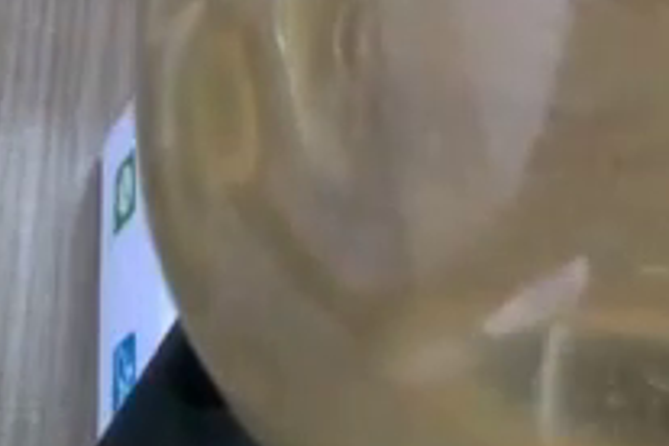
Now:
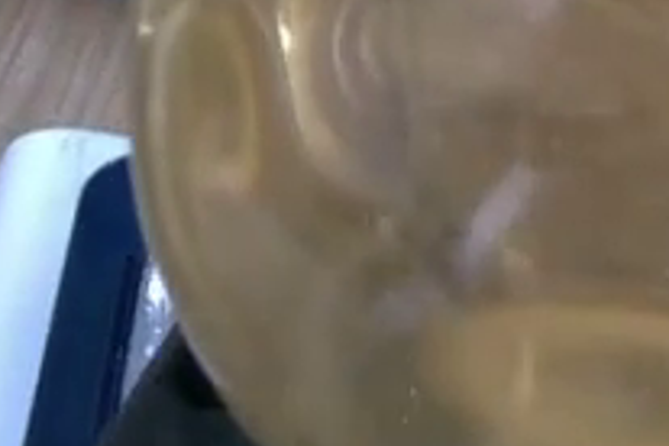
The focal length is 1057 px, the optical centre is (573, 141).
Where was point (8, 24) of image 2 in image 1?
out of view
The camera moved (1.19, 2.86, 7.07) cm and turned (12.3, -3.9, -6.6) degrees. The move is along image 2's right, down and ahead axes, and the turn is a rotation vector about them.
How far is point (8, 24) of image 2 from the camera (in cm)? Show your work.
In image 1: out of view, so can't triangulate
Estimated depth ≈ 23.9 cm
